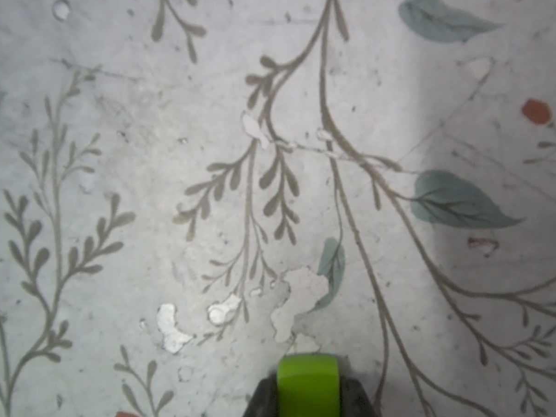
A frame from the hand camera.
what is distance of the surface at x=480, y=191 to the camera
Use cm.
8.1
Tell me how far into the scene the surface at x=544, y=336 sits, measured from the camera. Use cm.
8.4
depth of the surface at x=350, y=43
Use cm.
8.1
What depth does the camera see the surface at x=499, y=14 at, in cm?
7.6
